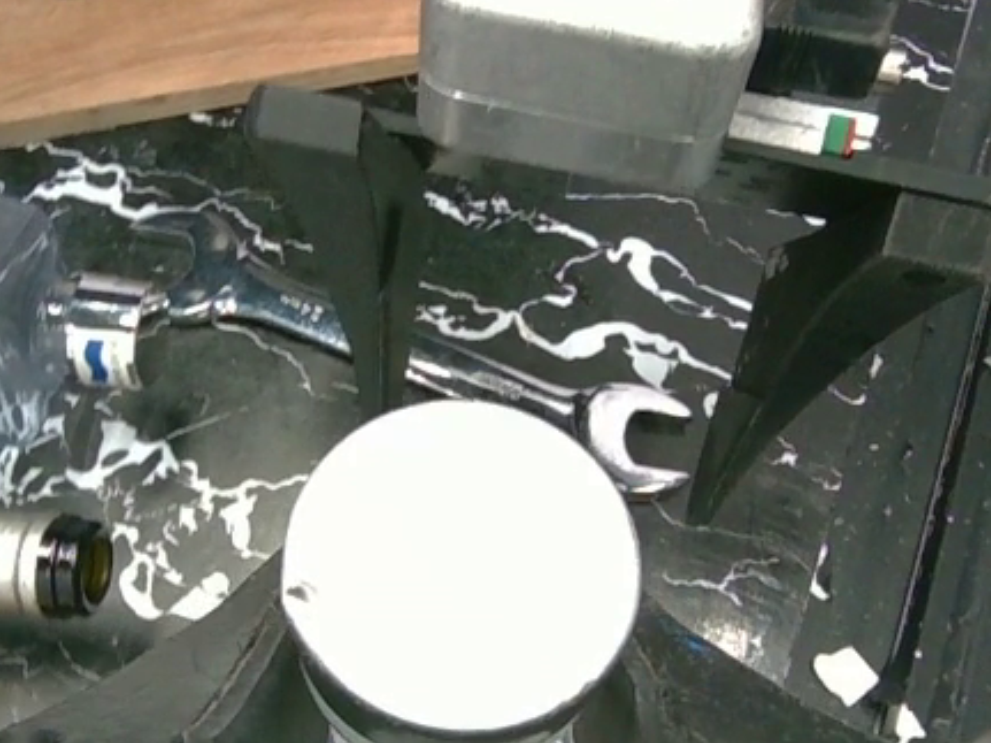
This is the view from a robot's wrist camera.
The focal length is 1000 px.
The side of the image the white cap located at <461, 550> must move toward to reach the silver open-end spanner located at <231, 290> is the left.
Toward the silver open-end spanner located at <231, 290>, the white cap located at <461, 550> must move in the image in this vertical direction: up.
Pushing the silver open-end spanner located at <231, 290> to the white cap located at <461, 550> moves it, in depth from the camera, closer
